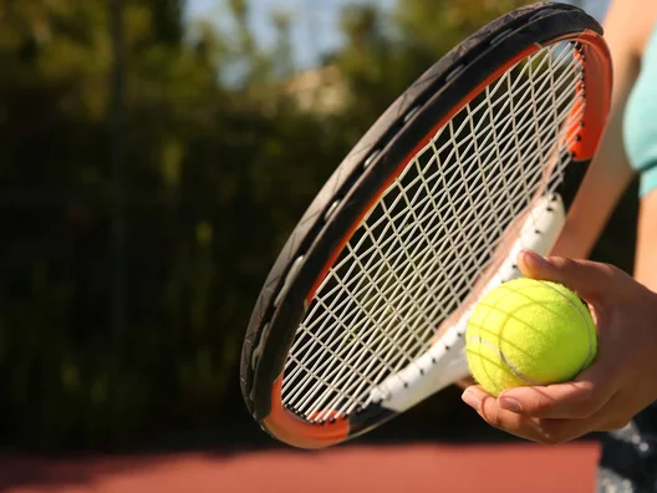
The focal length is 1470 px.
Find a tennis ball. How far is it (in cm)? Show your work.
Position in the image: (529, 335)
Endpoints: (467, 350), (592, 321)
Size in the image = sqrt((592 - 467)^2 + (350 - 321)^2) = 128 px
Real size: about 6.7 cm
Depth = focal length * real size / size in the image = 1470 * 6.7 / 128 = 76.9 cm
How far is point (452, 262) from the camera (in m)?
0.964
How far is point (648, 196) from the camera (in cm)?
91.3
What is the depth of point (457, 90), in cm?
72.9
